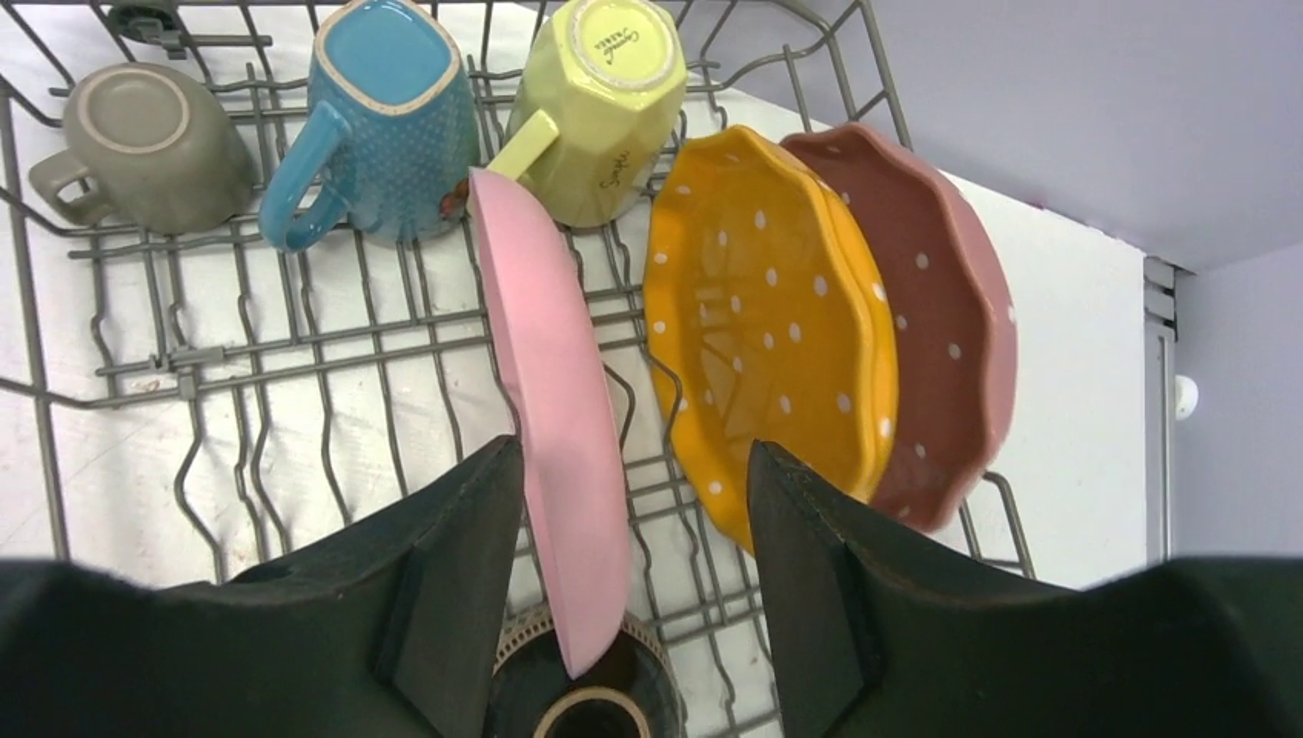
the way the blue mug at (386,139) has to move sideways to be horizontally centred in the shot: right.
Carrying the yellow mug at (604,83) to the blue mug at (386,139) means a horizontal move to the left in the frame.
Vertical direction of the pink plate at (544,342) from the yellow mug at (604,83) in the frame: down
